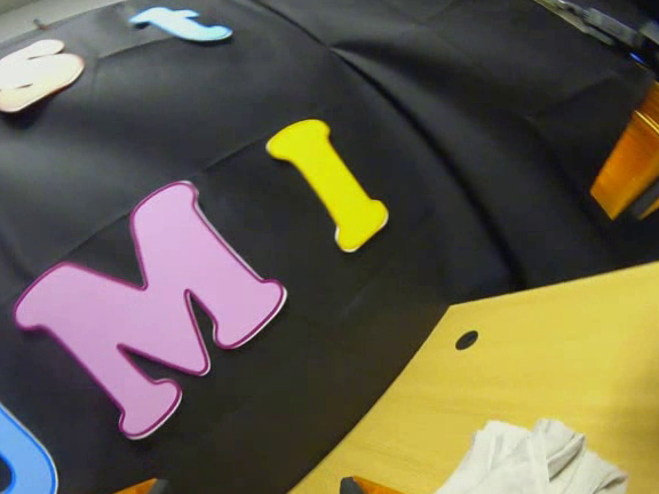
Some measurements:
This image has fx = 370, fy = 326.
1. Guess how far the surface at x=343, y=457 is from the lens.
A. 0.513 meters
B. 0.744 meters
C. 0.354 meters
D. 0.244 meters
A. 0.513 meters
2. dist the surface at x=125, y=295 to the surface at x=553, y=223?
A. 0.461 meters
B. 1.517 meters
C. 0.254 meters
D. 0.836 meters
D. 0.836 meters
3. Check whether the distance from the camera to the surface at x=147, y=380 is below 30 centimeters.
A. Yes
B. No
B. No
